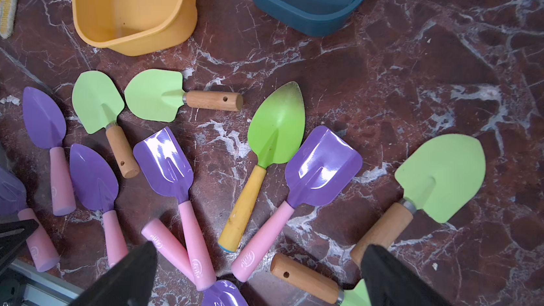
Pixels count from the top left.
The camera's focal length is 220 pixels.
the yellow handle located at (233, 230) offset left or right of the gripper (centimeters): left 3.1
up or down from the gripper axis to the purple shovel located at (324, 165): down
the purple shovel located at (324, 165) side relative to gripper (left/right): right
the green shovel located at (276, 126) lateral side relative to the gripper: right
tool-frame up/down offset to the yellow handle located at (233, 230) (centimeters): down 13.3
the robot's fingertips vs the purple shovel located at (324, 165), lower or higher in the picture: lower
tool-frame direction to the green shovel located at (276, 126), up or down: down
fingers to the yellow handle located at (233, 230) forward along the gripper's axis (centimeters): 12.3
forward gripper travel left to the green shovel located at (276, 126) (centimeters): 20.5
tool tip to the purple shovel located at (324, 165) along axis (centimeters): 16.2
